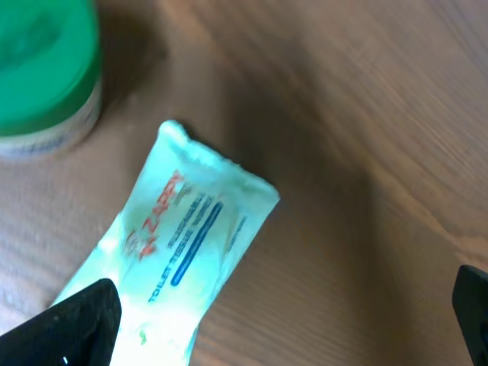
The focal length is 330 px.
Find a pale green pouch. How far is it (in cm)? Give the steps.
Location: (167, 253)
Edge pixels: (112, 224), (219, 289)
Size in the image = √((219 - 112)² + (289 - 224)²) = 125 px
Actual size ≈ 7.0 cm
Distance from the camera = focal length × actual size / size in the image = 330 × 7.0 / 125 = 18.5 cm
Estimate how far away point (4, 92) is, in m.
0.098
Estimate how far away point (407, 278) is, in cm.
28.3
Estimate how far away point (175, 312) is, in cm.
17.2
